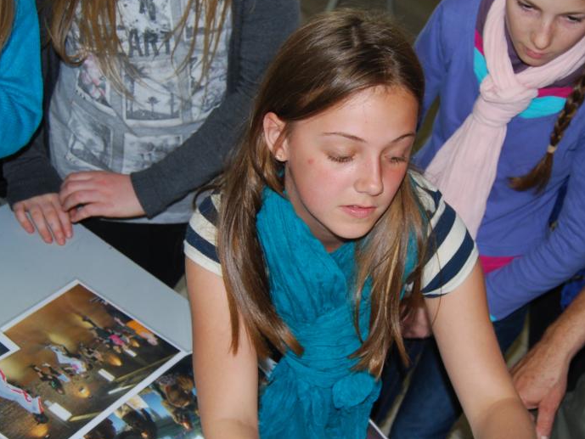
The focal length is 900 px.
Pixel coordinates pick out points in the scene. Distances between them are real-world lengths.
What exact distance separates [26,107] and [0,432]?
582 mm

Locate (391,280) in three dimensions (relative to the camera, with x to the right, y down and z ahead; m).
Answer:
(0.16, 0.10, 1.47)

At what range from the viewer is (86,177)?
1841 mm

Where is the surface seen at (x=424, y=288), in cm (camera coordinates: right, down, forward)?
(22, 12, 151)

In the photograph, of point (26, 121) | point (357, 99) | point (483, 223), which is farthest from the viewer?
point (483, 223)

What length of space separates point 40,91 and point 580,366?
135 cm

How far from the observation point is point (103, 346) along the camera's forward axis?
1608 mm

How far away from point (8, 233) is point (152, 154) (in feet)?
1.07

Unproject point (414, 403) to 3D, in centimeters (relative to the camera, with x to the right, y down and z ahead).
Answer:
(29, 43, 209)

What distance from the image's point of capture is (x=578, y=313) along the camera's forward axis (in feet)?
5.94

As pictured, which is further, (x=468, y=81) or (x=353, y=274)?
(x=468, y=81)

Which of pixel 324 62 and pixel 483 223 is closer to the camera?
pixel 324 62

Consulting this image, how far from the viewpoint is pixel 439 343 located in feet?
5.01

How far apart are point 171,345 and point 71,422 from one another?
0.23 metres

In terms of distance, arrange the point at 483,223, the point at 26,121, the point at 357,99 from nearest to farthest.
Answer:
1. the point at 357,99
2. the point at 26,121
3. the point at 483,223

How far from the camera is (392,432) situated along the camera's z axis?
218 cm

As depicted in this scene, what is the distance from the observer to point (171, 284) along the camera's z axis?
214cm

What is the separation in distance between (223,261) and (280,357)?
0.95ft

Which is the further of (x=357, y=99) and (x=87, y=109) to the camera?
(x=87, y=109)

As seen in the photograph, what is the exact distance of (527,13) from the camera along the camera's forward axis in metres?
1.69

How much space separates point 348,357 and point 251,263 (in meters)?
0.24

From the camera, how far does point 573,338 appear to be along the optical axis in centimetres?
180

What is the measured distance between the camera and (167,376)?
62.1 inches
